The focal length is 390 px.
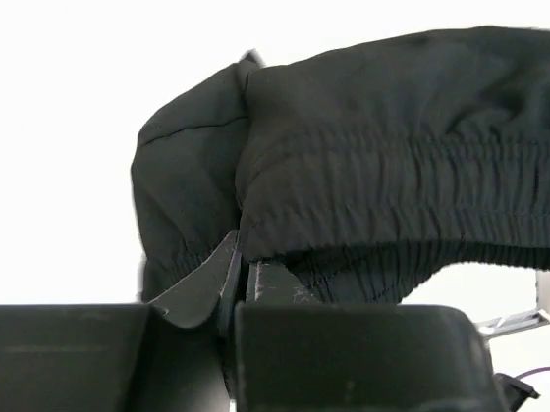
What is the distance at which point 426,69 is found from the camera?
6.15 inches

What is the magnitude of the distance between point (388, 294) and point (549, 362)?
0.78 meters

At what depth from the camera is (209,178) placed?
177mm

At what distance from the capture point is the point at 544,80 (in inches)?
6.00

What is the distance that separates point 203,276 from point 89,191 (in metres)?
0.40

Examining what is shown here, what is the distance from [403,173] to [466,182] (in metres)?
0.02

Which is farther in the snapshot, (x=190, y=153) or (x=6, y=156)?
(x=6, y=156)

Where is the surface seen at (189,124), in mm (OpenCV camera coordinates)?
(-42, -40, 188)

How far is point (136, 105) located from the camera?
1.526ft

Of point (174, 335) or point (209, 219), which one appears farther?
point (209, 219)

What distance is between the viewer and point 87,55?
0.45m

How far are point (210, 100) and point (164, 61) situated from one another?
1.091ft

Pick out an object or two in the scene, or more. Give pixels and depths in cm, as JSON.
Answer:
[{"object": "shorts", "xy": [400, 184], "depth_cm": 13.6}]

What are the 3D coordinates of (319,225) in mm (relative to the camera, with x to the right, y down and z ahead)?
(15, 6, 128)

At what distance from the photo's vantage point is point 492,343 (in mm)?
689

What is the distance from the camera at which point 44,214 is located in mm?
428

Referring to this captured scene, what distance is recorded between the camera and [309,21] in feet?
1.83

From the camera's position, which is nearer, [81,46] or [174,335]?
[174,335]
